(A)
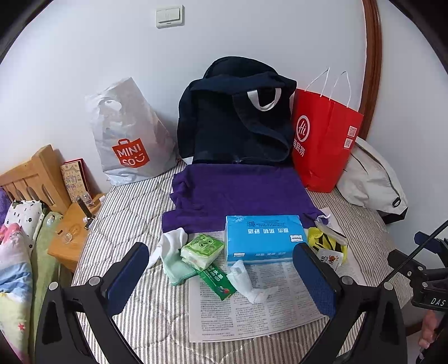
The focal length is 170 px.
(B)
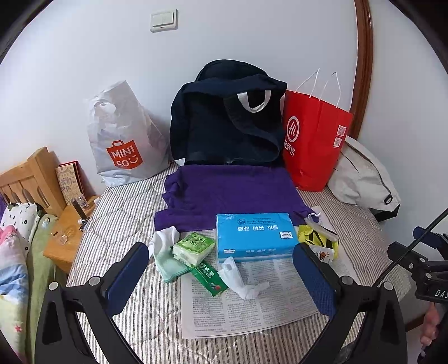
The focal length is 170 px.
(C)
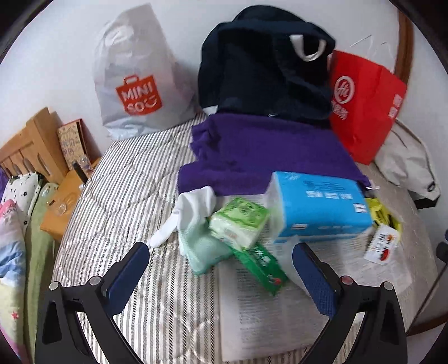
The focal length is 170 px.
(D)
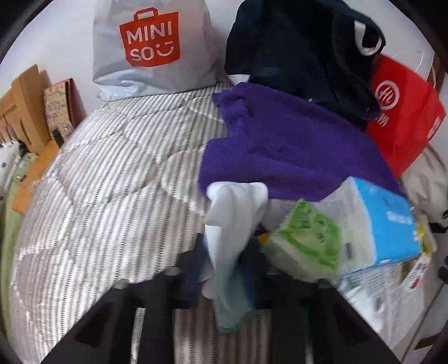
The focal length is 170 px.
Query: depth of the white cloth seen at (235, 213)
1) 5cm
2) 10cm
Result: 2) 10cm
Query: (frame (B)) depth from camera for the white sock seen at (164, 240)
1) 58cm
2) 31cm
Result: 2) 31cm
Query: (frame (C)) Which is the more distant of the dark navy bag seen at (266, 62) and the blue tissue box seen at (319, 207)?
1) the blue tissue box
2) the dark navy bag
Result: 2) the dark navy bag
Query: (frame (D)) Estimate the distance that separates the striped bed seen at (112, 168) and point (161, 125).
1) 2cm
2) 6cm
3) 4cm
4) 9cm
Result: 4) 9cm
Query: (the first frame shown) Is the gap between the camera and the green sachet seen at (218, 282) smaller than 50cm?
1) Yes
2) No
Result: 1) Yes
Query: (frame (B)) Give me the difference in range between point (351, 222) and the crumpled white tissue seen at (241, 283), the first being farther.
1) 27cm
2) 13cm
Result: 2) 13cm
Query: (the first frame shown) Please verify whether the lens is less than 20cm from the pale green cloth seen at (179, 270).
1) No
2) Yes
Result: 1) No
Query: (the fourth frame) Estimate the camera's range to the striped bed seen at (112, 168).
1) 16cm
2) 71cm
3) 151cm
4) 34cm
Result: 1) 16cm
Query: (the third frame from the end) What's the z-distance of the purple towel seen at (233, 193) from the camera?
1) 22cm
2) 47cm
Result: 2) 47cm
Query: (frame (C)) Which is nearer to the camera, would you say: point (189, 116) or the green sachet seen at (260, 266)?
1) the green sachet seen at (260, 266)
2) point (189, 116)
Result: 1) the green sachet seen at (260, 266)
